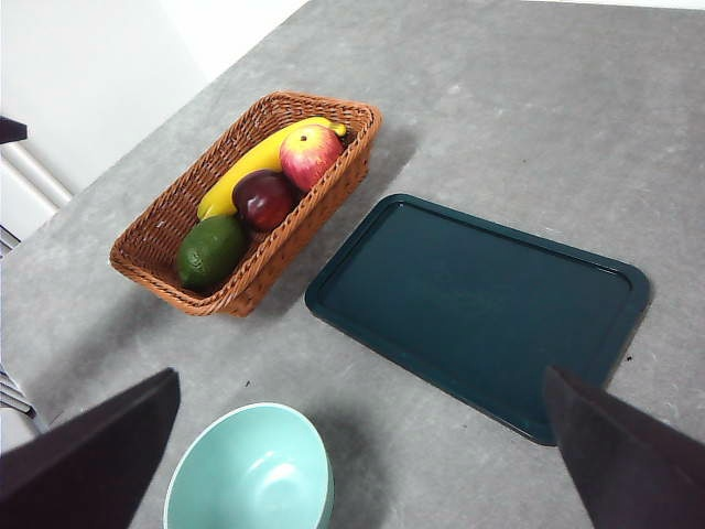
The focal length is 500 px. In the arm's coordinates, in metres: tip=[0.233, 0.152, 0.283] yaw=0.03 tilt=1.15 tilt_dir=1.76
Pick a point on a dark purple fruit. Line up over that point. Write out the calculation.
Dark purple fruit: pixel (261, 197)
Where the gripper would land: below the image
Offset right in the image: about -0.170 m
Offset up in the image: about 0.336 m
Image right, in the arm's axes = (cos(yaw), sin(yaw)) = (cos(0.03), sin(0.03)) = (1.000, 0.030)
Image up, in the arm's axes = (-sin(yaw), cos(yaw)) = (-0.030, 1.000)
Move = offset right * image right + offset up * image up = -0.170 * (1.000, 0.030) + 0.336 * (-0.030, 1.000) = (-0.180, 0.331) m
Target = tip + move = (0.233, 0.152) + (-0.180, 0.331) = (0.053, 0.483) m
Distance to move = sqrt((-0.180)^2 + 0.331^2) = 0.377 m
Lined up to begin with (within 0.02 m)? 0.377 >= 0.02, so no
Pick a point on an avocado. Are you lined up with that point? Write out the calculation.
Avocado: pixel (210, 251)
Where the gripper would land: below the image
Offset right in the image: about -0.221 m
Offset up in the image: about 0.282 m
Image right, in the arm's axes = (cos(yaw), sin(yaw)) = (cos(0.03), sin(0.03)) = (1.000, 0.030)
Image up, in the arm's axes = (-sin(yaw), cos(yaw)) = (-0.030, 1.000)
Move = offset right * image right + offset up * image up = -0.221 * (1.000, 0.030) + 0.282 * (-0.030, 1.000) = (-0.229, 0.275) m
Target = tip + move = (0.233, 0.152) + (-0.229, 0.275) = (0.004, 0.427) m
Distance to move = sqrt((-0.229)^2 + 0.275^2) = 0.358 m
Lined up (within 0.02 m)? 0.358 >= 0.02, so no
